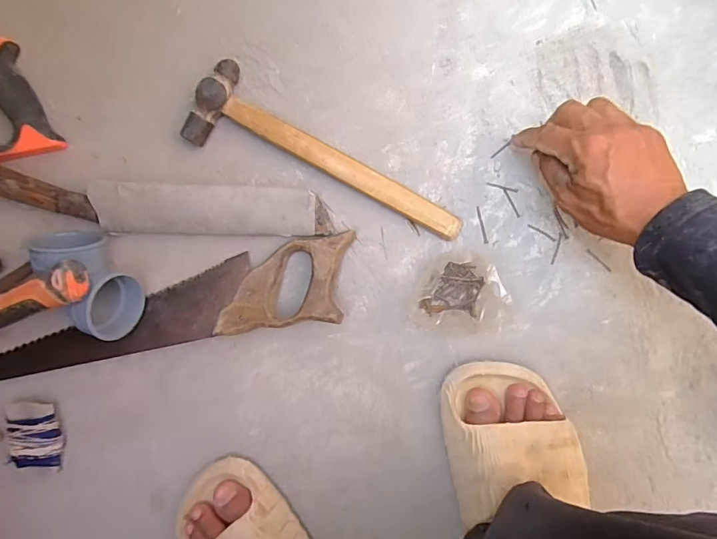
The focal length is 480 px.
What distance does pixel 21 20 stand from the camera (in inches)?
18.89

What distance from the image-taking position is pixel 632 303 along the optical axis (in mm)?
501

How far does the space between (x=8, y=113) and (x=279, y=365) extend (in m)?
0.37

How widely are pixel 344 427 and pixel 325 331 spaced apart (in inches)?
4.18

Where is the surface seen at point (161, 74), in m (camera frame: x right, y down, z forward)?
(-0.203, -0.201, 0.492)

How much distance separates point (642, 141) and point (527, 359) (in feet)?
0.79

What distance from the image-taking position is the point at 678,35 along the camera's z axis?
0.48 meters

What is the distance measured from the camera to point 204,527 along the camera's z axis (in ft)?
1.59

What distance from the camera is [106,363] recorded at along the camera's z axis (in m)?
0.51

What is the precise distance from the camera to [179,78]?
19.38 inches

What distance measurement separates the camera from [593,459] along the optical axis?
513 mm

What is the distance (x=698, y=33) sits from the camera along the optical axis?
1.575 ft

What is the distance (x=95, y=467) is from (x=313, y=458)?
0.24 m

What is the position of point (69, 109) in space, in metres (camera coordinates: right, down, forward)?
(-0.296, -0.164, 0.489)

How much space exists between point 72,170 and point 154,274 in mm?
135

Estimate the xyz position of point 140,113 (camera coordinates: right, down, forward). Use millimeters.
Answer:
(-225, -161, 494)

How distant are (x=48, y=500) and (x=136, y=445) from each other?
111mm

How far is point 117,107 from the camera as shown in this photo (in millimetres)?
493
